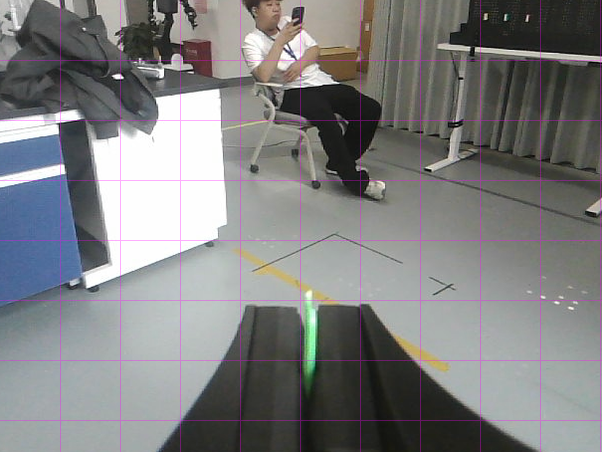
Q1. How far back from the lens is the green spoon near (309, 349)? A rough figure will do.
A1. About 0.1 metres.

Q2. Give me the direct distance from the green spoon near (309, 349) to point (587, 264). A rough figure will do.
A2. About 2.5 metres.

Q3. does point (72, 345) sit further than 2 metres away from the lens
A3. No.

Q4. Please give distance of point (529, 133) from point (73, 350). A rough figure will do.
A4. About 3.2 metres.

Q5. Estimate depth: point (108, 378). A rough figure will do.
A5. About 1.5 metres.

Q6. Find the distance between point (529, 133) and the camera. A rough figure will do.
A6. About 3.5 metres.

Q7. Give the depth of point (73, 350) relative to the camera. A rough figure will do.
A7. About 1.7 metres.

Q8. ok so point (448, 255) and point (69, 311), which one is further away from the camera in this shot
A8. Point (448, 255).

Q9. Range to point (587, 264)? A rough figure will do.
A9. About 2.2 metres.

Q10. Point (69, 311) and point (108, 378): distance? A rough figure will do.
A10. About 0.4 metres.

